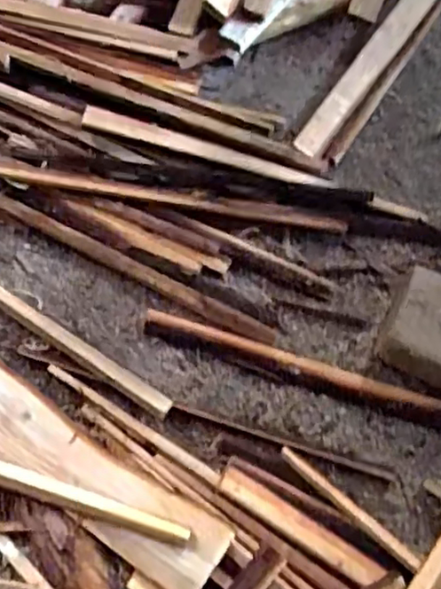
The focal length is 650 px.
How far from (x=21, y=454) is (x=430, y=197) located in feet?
2.090

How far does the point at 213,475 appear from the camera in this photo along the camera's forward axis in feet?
2.479

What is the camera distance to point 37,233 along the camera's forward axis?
864 millimetres

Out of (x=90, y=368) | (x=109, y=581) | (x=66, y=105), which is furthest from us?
(x=66, y=105)

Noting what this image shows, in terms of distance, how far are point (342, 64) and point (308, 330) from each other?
1.346 ft

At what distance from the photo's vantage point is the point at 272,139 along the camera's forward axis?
908 millimetres

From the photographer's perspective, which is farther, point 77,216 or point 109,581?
point 77,216

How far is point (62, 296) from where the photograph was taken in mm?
857

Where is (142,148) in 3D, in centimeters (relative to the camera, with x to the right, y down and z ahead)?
(-10.5, -19.4, 89.1)

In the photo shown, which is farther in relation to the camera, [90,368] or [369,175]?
[369,175]

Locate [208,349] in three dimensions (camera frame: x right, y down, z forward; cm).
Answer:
(-1.6, 7.3, 83.9)

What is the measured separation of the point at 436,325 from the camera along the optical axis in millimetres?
793

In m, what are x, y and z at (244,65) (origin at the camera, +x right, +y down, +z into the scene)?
(0.033, -0.327, 0.974)

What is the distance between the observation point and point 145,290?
85.0 centimetres

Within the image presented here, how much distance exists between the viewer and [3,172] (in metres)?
0.864

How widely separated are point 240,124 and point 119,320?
313mm

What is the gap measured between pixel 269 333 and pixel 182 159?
259 mm

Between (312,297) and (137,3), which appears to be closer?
(312,297)

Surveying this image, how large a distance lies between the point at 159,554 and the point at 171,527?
0.035 m

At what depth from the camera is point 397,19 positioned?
39.64 inches

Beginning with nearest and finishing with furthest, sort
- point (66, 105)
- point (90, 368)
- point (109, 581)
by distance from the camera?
point (109, 581) < point (90, 368) < point (66, 105)

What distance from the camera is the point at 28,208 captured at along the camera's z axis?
0.864 meters

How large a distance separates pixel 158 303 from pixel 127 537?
29.5 cm
